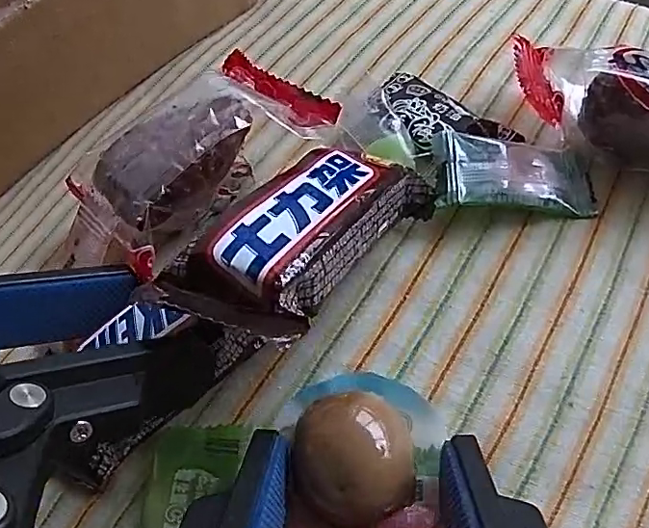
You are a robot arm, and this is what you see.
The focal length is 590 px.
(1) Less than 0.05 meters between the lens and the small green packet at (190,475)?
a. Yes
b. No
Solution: b
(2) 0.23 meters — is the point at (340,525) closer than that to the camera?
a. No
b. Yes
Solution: b
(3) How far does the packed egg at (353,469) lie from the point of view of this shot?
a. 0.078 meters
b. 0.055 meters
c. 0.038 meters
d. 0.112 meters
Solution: d
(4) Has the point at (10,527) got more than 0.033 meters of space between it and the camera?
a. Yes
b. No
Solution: a
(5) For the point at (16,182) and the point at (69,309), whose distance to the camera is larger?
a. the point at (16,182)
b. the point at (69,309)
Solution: a
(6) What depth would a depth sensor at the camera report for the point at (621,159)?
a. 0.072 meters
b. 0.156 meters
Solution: b
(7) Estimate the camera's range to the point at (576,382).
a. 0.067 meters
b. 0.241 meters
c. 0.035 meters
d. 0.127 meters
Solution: d
